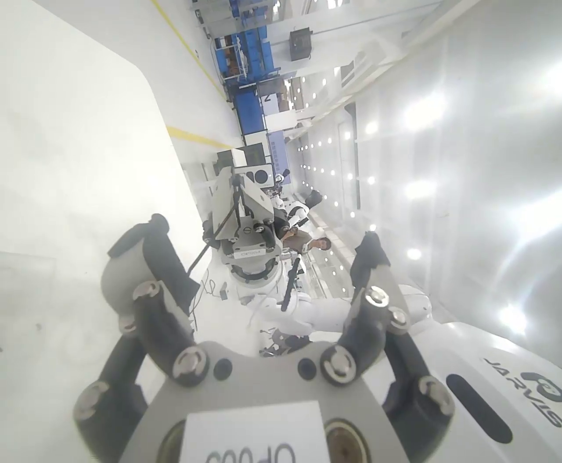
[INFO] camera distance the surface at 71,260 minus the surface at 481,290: -131.7 inches
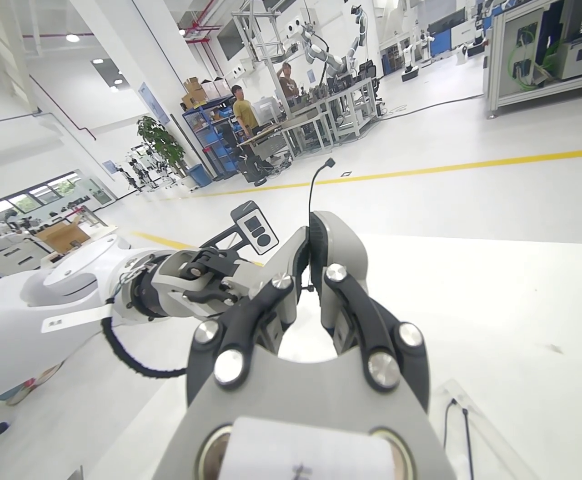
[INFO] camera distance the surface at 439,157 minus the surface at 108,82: -127.5 inches
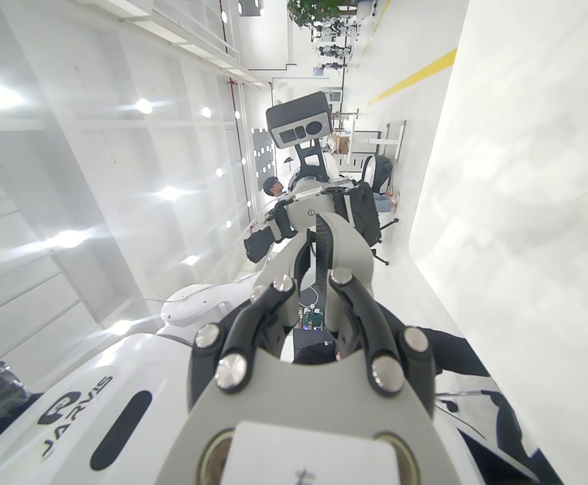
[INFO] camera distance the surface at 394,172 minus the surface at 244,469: 103.5 inches
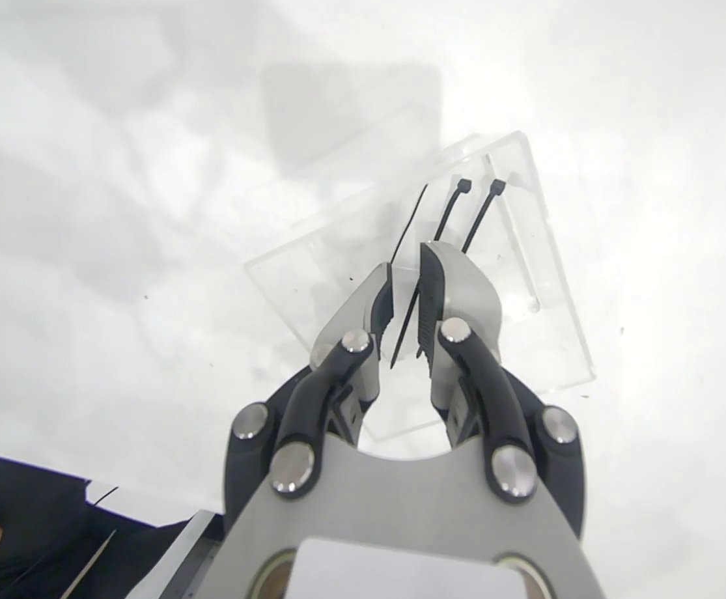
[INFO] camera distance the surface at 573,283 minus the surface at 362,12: 1.4 inches
